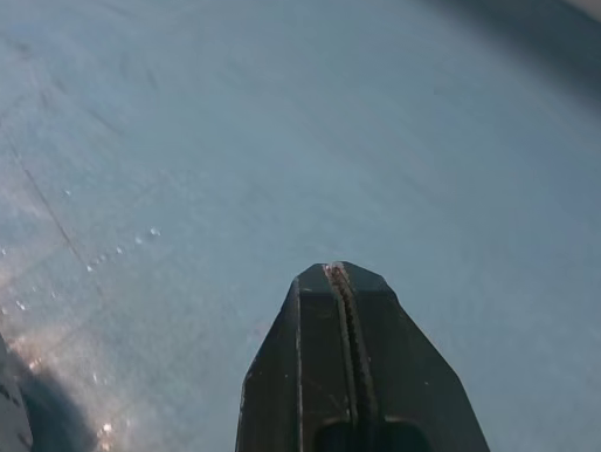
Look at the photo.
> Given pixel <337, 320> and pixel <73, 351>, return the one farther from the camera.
Pixel <73, 351> lies farther out.
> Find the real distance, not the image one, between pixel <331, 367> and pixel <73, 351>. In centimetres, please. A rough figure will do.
~15cm
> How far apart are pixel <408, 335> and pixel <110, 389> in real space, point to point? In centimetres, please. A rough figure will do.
roughly 15cm
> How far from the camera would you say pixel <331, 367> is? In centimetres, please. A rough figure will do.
The camera is 7cm from pixel <331, 367>.
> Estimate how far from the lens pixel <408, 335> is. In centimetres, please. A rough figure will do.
Approximately 7cm.
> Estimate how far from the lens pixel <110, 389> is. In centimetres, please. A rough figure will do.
18cm or so.
